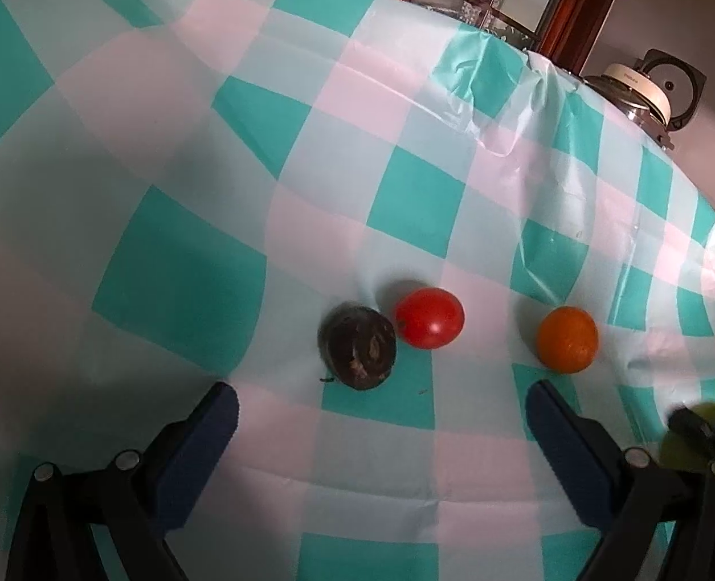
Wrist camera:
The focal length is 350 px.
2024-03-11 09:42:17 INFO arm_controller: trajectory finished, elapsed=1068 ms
**What's the depth of the red tomato at column 430, row 317 in this frame?**
17.2 centimeters

**For this image, determine the depth of the point at column 197, row 95.**
13.0 centimeters

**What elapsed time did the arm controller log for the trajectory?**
1068 ms

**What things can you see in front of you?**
A dark brown round object, a small shiny red fruit, an orange fruit, a checked tablecloth, part of something green at the right edge, and a metal pot-like item with a black handle in the background.

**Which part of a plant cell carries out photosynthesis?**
The chloroplast

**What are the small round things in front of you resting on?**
A checked tablecloth

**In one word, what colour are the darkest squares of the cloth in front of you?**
Teal

**nearer the camera? the orange at column 567, row 338 or the point at column 377, row 348**
the point at column 377, row 348

**Which is closer to where the photo was taken from, the point at column 207, row 219 or the point at column 362, row 104?**
the point at column 207, row 219

